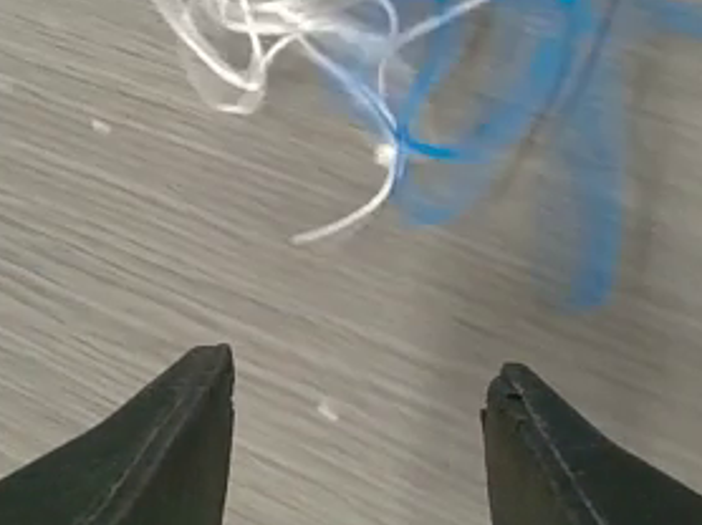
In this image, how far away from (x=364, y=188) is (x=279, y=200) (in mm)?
23

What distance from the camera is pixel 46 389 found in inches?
10.66

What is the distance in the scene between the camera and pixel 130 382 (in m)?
0.260

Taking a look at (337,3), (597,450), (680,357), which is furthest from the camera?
(337,3)

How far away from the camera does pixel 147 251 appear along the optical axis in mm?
255

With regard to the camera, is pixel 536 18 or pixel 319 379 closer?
pixel 536 18

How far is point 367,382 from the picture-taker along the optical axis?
0.764 ft

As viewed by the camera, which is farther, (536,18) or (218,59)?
(218,59)

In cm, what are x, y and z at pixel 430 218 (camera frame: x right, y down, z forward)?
(1.8, -1.0, 22.4)

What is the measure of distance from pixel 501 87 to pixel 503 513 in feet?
0.363

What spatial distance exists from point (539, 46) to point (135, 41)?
0.343ft

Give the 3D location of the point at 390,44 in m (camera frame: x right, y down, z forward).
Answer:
(0.009, -0.050, 0.226)

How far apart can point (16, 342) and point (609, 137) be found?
0.551 feet

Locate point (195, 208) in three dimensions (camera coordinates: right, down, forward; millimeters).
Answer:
(-39, -14, 249)

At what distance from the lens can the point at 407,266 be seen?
0.746 feet

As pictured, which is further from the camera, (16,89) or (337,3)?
(16,89)

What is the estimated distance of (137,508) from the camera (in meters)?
0.095

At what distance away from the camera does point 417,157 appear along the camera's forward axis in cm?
22.5

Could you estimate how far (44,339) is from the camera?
270 millimetres

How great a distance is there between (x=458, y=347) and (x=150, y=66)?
0.106 meters

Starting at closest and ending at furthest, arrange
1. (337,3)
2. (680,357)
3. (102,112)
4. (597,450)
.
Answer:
(597,450) < (680,357) < (337,3) < (102,112)

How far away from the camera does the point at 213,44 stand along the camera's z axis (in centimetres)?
24.4
